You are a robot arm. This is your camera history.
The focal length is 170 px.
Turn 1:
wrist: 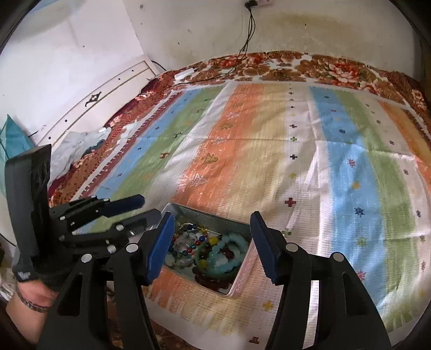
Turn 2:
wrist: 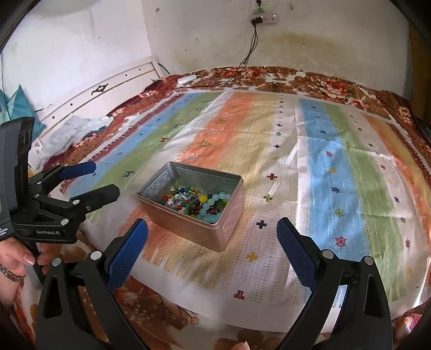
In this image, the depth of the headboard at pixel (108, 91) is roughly 867 millimeters.
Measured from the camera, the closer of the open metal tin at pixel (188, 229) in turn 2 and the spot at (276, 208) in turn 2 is the open metal tin at pixel (188, 229) in turn 2.
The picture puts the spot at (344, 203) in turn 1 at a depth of 228 millimeters.
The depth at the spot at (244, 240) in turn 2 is 225 millimeters.
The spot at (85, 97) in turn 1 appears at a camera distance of 724 millimeters.
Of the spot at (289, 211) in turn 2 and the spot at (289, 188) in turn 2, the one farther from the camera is the spot at (289, 188) in turn 2.
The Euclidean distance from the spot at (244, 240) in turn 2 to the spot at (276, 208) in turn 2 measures 76 millimeters.
